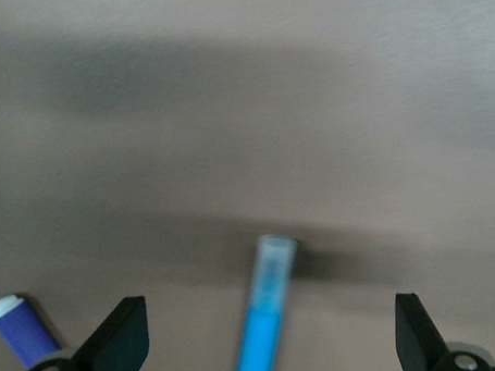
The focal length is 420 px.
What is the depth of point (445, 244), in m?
0.19
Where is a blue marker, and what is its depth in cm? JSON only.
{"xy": [276, 250], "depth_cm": 19.8}
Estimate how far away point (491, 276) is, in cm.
19.6
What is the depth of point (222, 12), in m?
0.18
